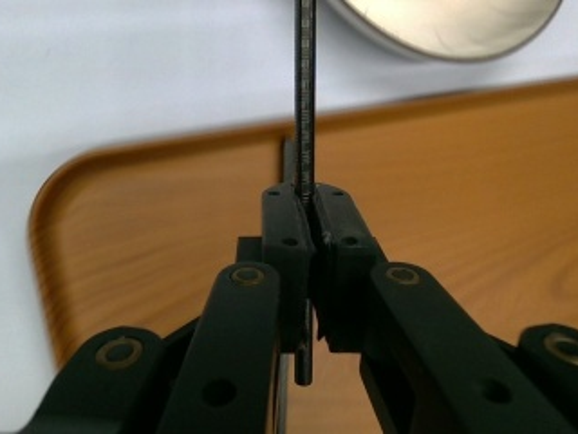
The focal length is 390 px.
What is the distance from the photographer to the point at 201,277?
0.576 feet

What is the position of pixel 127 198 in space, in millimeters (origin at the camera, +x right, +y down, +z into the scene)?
(-70, -8, 167)

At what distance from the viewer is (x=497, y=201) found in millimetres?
232

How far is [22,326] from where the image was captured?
154 mm

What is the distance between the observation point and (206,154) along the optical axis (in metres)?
0.179

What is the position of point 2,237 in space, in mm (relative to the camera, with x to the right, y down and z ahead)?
(-116, 8, 154)

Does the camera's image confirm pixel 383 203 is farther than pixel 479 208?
No

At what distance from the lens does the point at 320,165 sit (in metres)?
0.197

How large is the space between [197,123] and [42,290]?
95 millimetres

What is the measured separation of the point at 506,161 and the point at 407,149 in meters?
0.069

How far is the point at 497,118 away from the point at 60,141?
23.4cm

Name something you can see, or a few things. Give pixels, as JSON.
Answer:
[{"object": "thin rod", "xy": [306, 109]}]

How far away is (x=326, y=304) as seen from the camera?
0.264 ft

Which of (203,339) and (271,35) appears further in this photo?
(271,35)

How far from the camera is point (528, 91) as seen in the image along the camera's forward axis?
0.772 ft

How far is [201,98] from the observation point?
0.183 metres

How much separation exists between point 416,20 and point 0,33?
0.201 metres

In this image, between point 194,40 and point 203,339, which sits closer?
point 203,339
